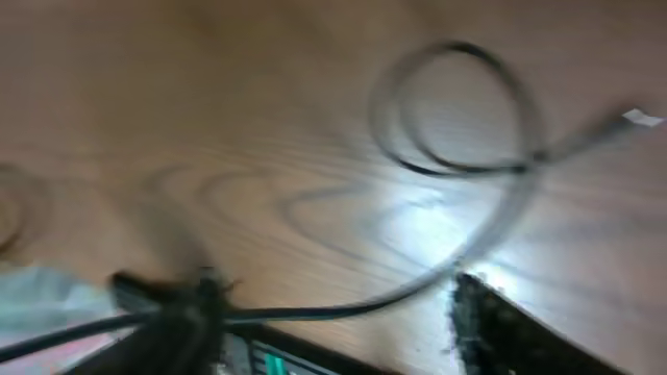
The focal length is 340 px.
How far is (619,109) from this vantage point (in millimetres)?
198

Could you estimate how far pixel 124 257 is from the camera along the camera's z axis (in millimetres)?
534

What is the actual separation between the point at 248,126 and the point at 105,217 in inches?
13.64

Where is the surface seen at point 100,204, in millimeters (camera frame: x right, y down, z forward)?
(-354, 29, 517)

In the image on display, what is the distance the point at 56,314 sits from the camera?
814mm

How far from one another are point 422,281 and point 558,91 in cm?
17.8

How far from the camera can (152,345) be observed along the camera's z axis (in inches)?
2.38

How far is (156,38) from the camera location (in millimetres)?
354

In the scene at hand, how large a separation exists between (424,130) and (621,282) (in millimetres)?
167

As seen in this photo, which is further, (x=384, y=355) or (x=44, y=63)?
(x=44, y=63)

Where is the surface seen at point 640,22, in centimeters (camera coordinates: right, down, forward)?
(16.9, -8.9, 18.3)

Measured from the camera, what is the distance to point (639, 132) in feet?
0.646

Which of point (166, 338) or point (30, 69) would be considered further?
point (30, 69)

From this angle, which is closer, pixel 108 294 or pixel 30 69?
pixel 30 69

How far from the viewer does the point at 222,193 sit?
38.0cm

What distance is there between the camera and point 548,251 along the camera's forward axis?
0.786 feet

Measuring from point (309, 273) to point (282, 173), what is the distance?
0.110 m
